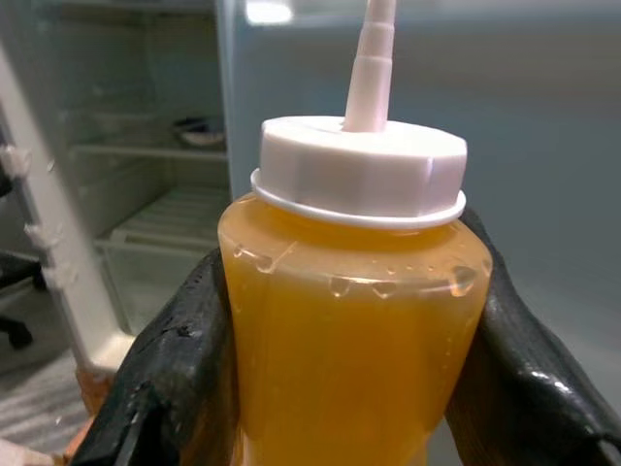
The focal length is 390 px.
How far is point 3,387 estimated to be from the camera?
3.324 ft

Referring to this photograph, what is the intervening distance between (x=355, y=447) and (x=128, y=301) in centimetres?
81.0

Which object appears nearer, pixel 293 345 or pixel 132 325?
pixel 293 345

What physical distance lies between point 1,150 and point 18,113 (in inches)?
2.41

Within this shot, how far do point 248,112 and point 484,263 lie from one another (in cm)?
29.0

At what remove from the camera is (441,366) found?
0.203ft

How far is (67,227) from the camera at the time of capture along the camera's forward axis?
2.206ft

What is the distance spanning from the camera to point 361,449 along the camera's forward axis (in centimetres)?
6.7

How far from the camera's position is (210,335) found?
5.9 cm

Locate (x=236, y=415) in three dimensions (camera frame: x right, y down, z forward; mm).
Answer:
(-13, 33, 69)

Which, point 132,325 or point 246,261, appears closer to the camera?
point 246,261

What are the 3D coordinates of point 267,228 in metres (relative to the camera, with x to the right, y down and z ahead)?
(-0.007, 0.000, 0.064)

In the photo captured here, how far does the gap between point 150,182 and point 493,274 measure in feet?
2.94

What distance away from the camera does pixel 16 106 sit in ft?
1.86

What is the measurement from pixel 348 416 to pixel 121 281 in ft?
2.59

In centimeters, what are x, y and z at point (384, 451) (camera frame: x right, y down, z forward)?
(1.3, 3.9, 6.7)

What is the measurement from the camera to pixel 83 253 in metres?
0.71

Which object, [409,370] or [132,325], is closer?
[409,370]

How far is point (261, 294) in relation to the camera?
60 mm

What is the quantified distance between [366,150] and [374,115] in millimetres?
10

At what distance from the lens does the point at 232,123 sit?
324 mm
